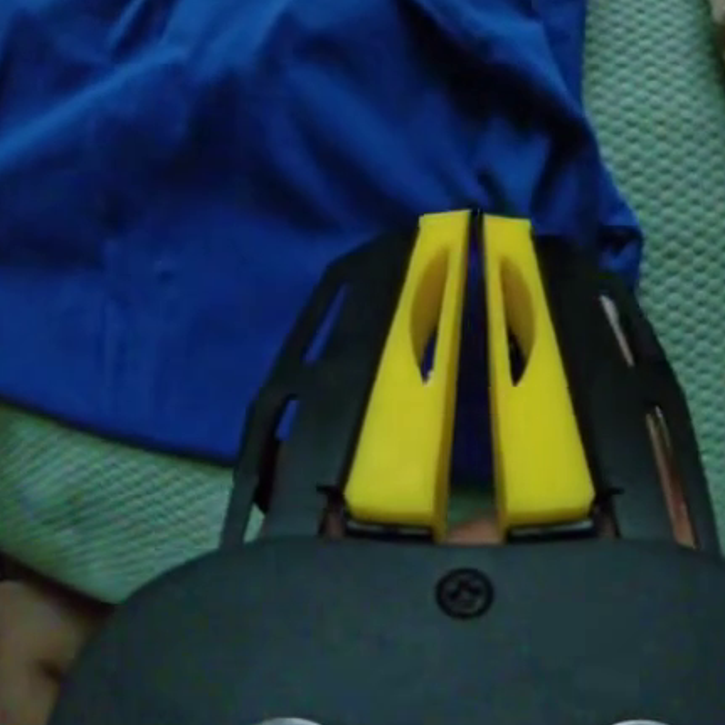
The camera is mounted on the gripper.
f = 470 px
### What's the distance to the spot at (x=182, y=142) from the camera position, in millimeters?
Looks like 222 millimeters.

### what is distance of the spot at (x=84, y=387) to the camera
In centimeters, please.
Close to 27.1 centimeters.

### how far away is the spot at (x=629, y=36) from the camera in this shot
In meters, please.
Close to 0.167 meters.

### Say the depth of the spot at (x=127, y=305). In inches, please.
It's about 10.1 inches away.

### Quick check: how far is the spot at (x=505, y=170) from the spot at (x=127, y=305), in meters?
That's roughly 0.216 meters.

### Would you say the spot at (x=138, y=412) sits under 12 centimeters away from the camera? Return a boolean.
false

